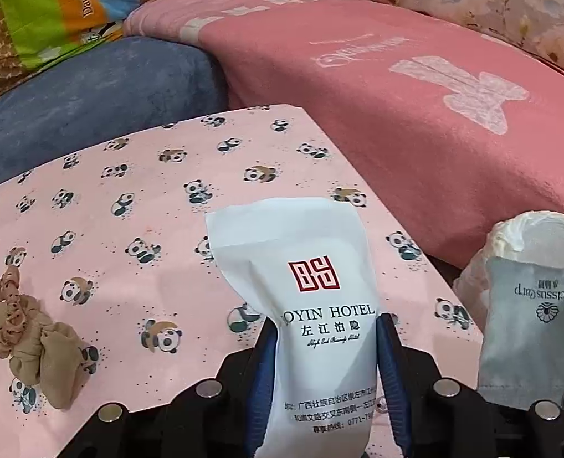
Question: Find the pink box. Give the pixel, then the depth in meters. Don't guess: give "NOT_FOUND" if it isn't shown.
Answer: NOT_FOUND

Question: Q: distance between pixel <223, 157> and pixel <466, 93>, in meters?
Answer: 0.392 m

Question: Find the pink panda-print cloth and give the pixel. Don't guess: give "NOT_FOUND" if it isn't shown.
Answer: <101, 218>

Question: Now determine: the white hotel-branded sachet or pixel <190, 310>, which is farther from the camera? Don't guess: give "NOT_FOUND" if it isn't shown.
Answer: pixel <190, 310>

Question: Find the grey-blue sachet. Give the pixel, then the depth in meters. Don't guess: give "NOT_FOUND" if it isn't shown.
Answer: <533, 329>, 0.132 m

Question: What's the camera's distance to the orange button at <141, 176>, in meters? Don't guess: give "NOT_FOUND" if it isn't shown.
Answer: NOT_FOUND

